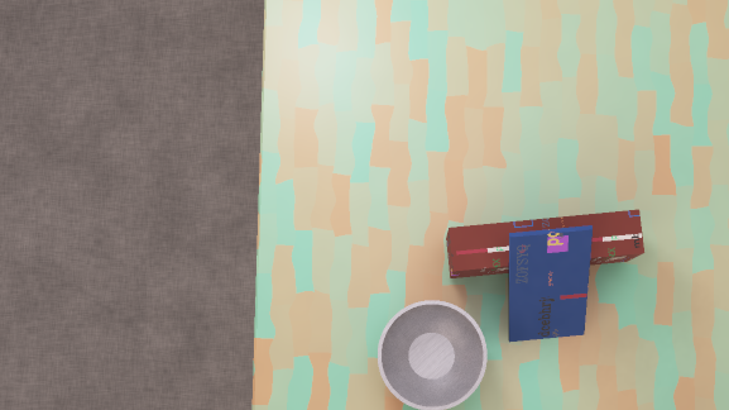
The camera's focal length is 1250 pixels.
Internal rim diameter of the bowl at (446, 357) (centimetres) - 7.4 centimetres
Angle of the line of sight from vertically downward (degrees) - 8°
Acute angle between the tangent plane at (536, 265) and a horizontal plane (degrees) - 55°
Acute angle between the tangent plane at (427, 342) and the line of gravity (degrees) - 90°
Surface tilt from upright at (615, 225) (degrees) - 90°
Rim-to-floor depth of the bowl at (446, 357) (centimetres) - 3.6 centimetres
